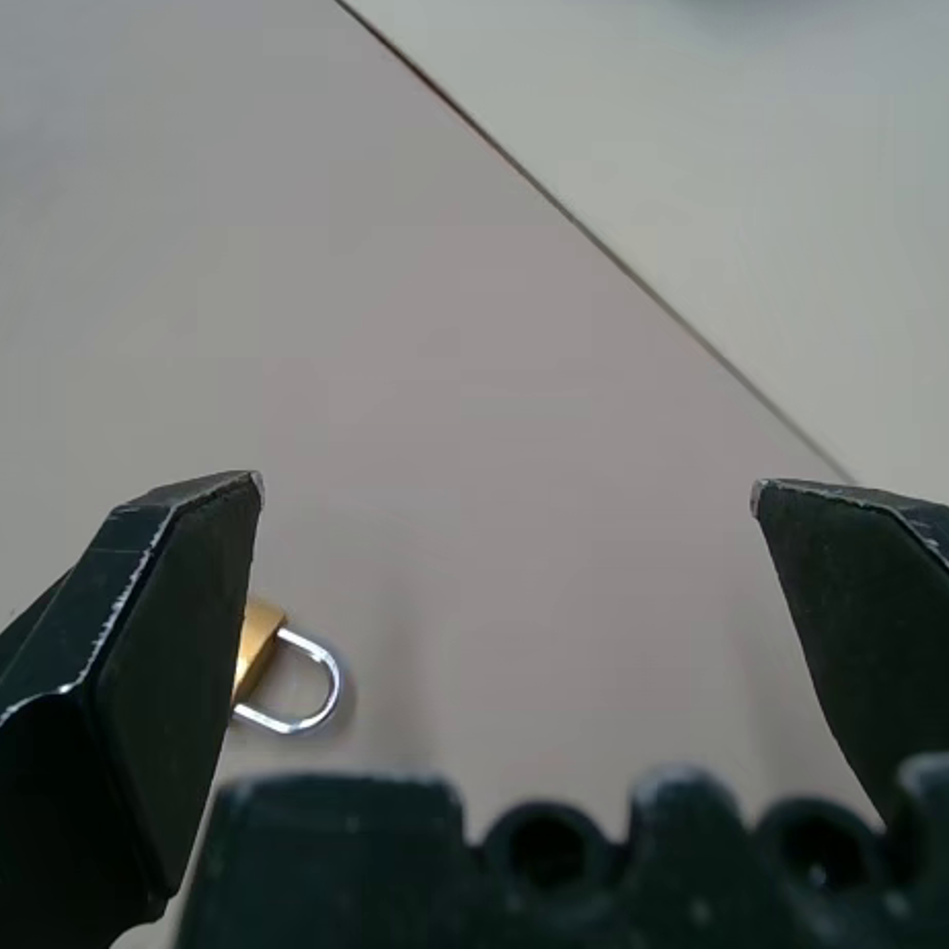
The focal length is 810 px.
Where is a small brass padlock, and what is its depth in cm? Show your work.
Pixel: (266, 629)
Edges: (280, 734), (295, 632)
Span in pixels = sqrt((295 - 280)**2 + (734 - 632)**2) = 103 px
True span ~ 1.8 cm
Distance = focal length * true span / span in pixels = 810 * 1.8 / 103 = 14.2 cm
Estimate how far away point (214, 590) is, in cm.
8.3
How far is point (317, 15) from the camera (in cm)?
26.4
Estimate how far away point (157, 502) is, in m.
0.079
